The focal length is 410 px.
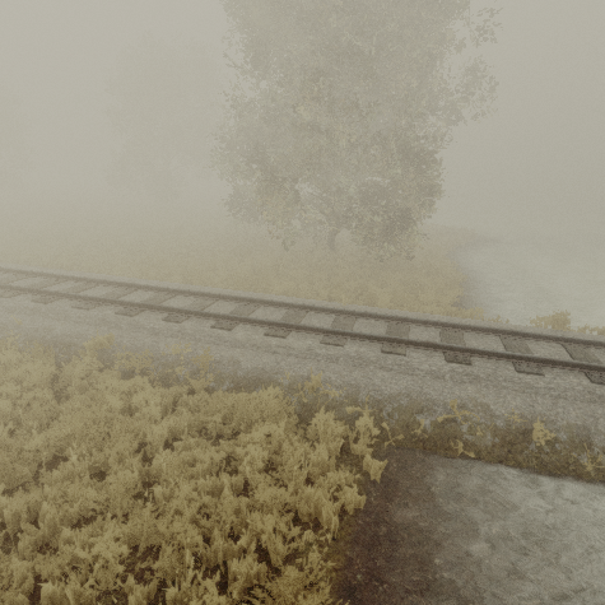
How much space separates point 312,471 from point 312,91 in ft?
41.2

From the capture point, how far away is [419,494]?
6157mm

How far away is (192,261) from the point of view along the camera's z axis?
18.5 m

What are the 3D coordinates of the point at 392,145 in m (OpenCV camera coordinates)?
(3.56, -6.17, 15.80)

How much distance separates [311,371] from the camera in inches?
320

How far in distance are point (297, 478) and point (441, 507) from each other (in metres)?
2.13

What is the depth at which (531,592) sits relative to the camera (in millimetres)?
4827

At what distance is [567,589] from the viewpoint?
16.1 feet

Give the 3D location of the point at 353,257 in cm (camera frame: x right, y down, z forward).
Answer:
(247, -217, 1959)

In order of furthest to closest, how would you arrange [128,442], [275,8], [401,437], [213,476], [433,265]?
[433,265] > [275,8] > [401,437] > [128,442] > [213,476]

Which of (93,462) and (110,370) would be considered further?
(110,370)

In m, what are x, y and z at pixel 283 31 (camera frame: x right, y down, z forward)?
(-0.79, -11.34, 16.75)

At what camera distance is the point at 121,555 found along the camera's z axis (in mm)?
5035

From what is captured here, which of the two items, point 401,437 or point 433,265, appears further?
point 433,265

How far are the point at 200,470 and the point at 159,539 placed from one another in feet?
4.16

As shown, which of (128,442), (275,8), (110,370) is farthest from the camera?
(275,8)

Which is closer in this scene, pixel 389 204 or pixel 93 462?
pixel 93 462

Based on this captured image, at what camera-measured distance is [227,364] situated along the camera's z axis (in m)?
8.79

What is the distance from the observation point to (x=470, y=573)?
5006 mm

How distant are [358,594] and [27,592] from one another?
3.60 meters
